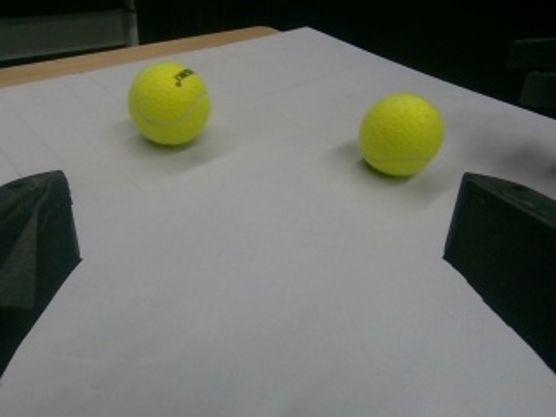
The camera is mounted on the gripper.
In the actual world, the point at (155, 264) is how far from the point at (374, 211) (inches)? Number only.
6.7

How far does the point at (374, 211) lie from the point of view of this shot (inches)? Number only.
11.9

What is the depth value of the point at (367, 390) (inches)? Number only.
7.4

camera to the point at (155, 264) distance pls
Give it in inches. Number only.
8.8

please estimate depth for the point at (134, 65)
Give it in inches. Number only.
17.6

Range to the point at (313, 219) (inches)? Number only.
11.0

